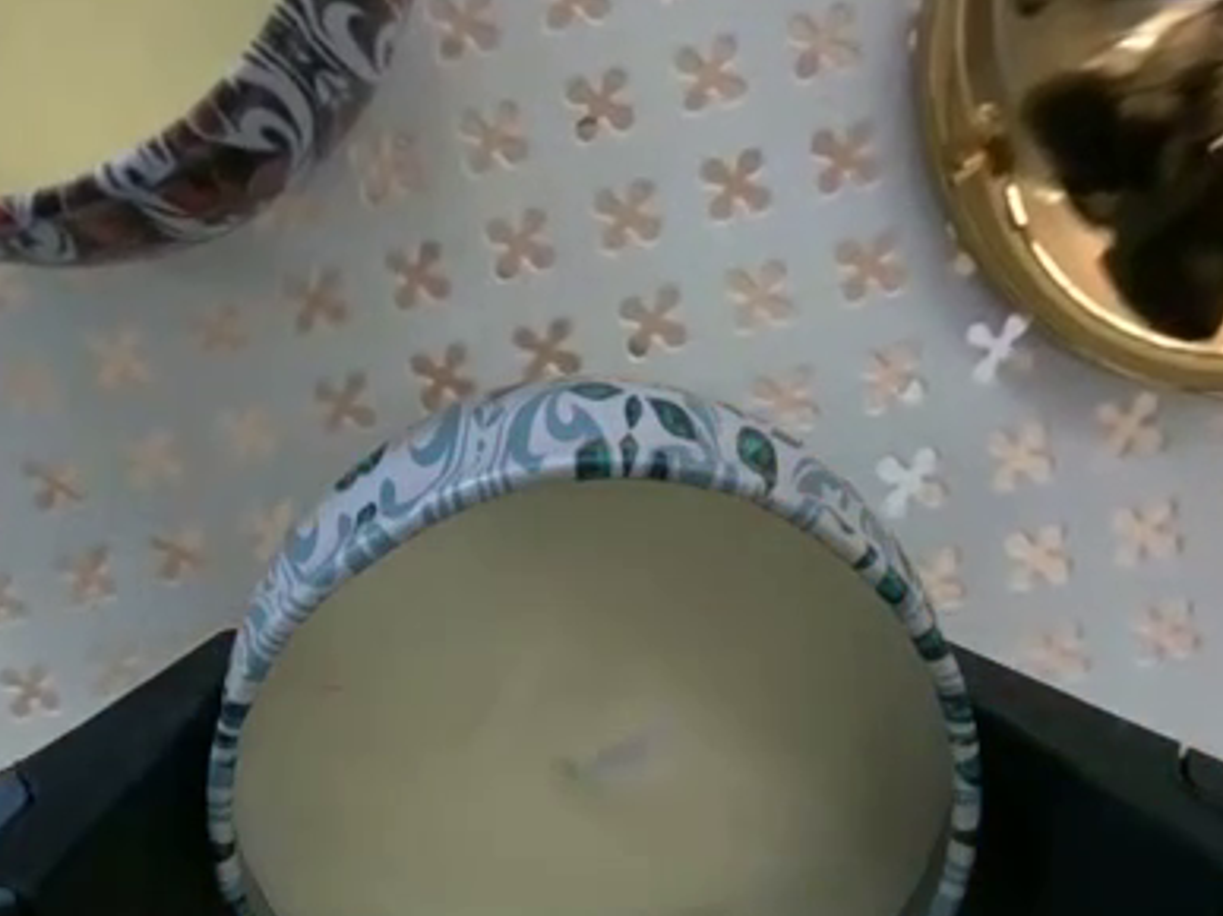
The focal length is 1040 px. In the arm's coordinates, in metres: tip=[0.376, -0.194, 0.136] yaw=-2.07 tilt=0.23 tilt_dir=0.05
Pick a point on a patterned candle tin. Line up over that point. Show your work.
Patterned candle tin: pixel (598, 724)
Going straight down, the gripper lands at: (589, 693)
Error right in the picture ≈ 0.002 m
Error up in the picture ≈ 0.005 m, after correcting for the viewing angle (in raw pixels, the point is below the landing spot)
Picture right, in the arm's axes = (cos(yaw), sin(yaw)) = (cos(-2.07), sin(-2.07)) = (-0.479, -0.878)
Picture up, in the arm's axes = (-sin(yaw), cos(yaw)) = (0.878, -0.479)
Move = error right × picture right + error up × picture up = 0.002 × (-0.479, -0.878) + 0.005 × (0.878, -0.479) = (0.003, -0.004) m
Goal = tip + move = (0.376, -0.194) + (0.003, -0.004) = (0.379, -0.198) m
Distance to move = √(0.003² + (-0.004)²) = 0.005 m
Already lined up (within 0.02 m)? 0.005 < 0.02, so yes
